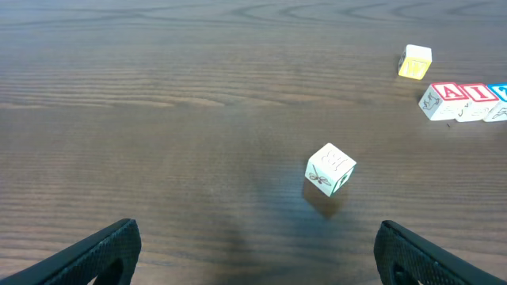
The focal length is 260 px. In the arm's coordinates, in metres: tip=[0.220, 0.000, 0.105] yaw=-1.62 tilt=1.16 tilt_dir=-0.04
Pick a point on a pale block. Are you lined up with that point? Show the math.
Pale block: at (444, 100)
Going straight down, the gripper lands: below the picture
Offset right in the picture ≈ 0.200 m
Offset up in the picture ≈ 0.175 m
Picture right, in the arm's axes = (cos(yaw), sin(yaw)) = (cos(-1.62), sin(-1.62)) = (-0.049, -0.999)
Picture up, in the arm's axes = (-sin(yaw), cos(yaw)) = (0.999, -0.049)
Move = offset right * picture right + offset up * picture up = 0.200 * (-0.049, -0.999) + 0.175 * (0.999, -0.049) = (0.165, -0.208) m
Goal = tip + move = (0.220, 0.000) + (0.165, -0.208) = (0.385, -0.208) m
Distance to move = sqrt(0.165^2 + (-0.208)^2) = 0.265 m
Lined up (within 0.02 m)? 0.265 >= 0.02, so no
